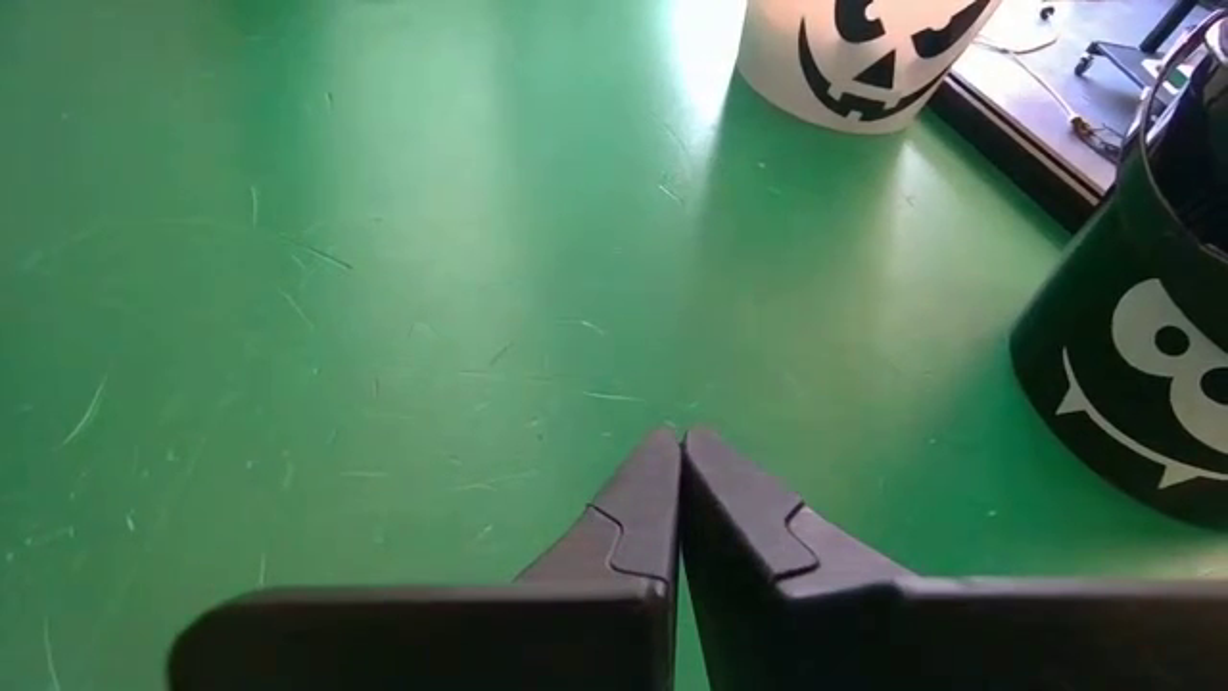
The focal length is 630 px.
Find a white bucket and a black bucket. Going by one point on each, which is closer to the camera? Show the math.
White bucket: at (847, 60), depth ≈ 30.6 cm
Black bucket: at (1119, 338), depth ≈ 19.6 cm
Depths: 19.6 < 30.6
Closer: black bucket
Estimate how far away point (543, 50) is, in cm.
33.7
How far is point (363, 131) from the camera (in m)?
0.26
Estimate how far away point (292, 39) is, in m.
0.30
